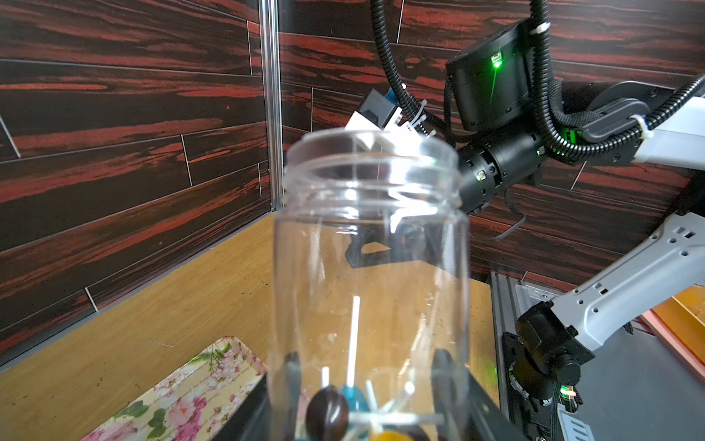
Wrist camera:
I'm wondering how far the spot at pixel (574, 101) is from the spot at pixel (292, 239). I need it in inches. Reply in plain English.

Between the spot at pixel (292, 239) and the spot at pixel (574, 101), the distance is 10.5 inches.

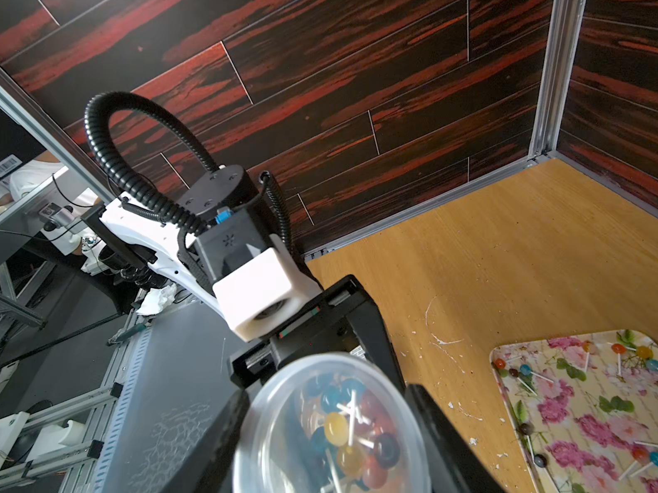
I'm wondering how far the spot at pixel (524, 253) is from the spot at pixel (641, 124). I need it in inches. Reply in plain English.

Between the spot at pixel (641, 124) and the spot at pixel (524, 253), the distance is 11.3 inches.

